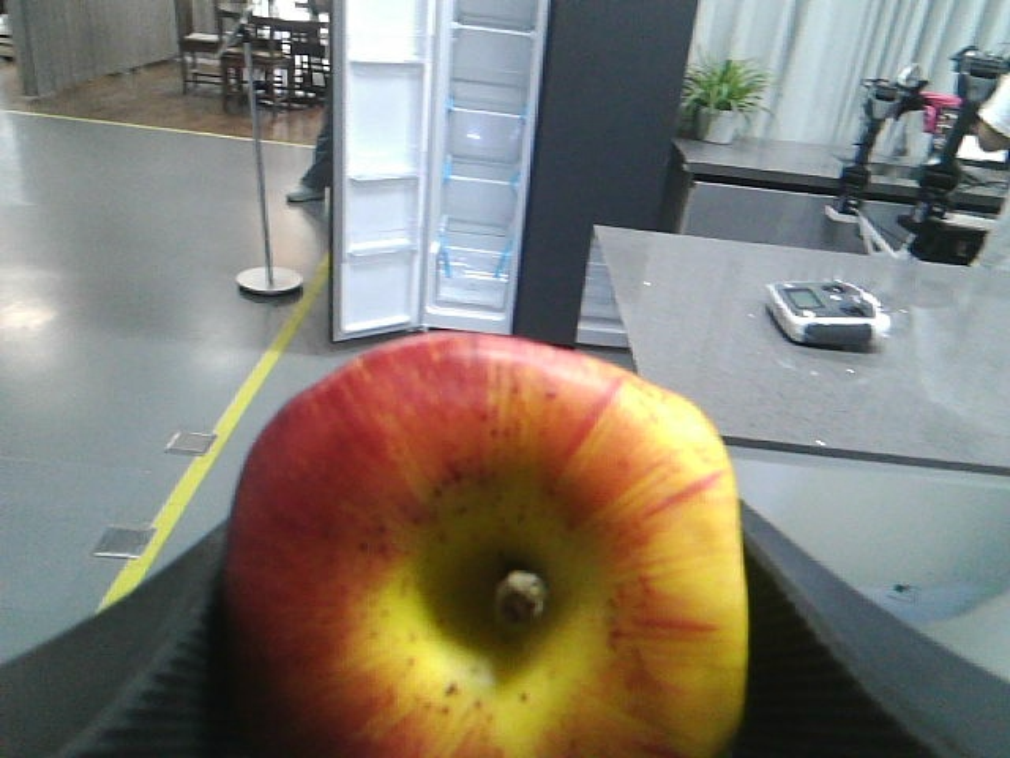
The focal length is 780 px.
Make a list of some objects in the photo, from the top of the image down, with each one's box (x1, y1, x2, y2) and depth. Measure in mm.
open refrigerator: [331, 0, 549, 340], 2771 mm
metal stanchion post: [221, 5, 303, 295], 3497 mm
green potted plant: [682, 58, 772, 144], 3007 mm
gray electronic device: [767, 280, 890, 347], 1175 mm

